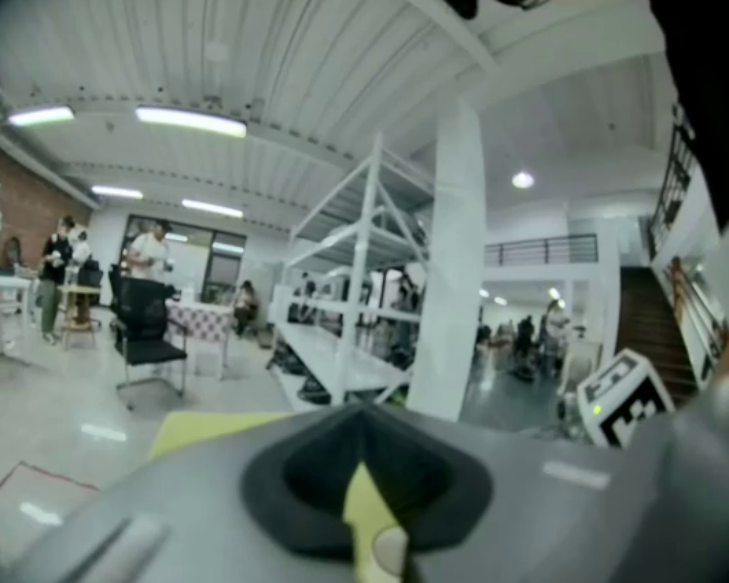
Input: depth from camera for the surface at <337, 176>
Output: About 2.9 m
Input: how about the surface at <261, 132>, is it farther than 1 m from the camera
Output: Yes
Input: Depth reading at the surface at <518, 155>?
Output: About 3.0 m
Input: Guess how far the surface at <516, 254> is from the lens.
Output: About 5.7 m
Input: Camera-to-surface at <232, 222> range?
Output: About 4.2 m
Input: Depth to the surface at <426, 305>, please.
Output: About 1.1 m
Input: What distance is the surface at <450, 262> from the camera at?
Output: About 1.0 m
